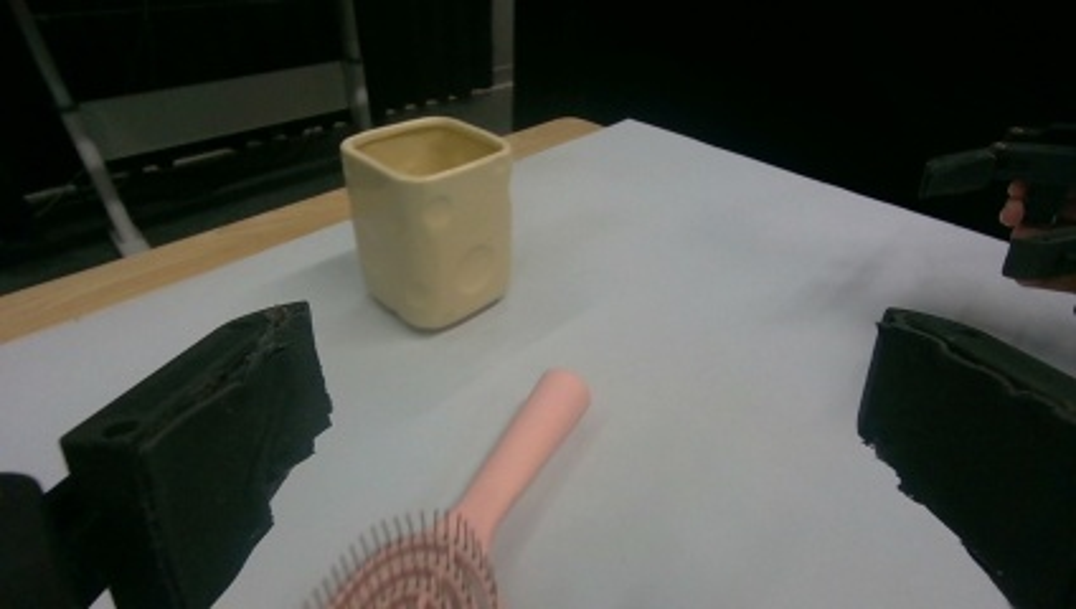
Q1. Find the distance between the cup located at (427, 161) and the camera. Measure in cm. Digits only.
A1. 37.3

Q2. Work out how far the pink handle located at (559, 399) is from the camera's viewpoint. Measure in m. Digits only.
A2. 0.281

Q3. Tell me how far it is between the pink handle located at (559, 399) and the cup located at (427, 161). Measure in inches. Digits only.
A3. 7.6

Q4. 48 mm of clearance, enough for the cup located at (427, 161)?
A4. no

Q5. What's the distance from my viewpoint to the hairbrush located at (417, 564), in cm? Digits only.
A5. 21.5

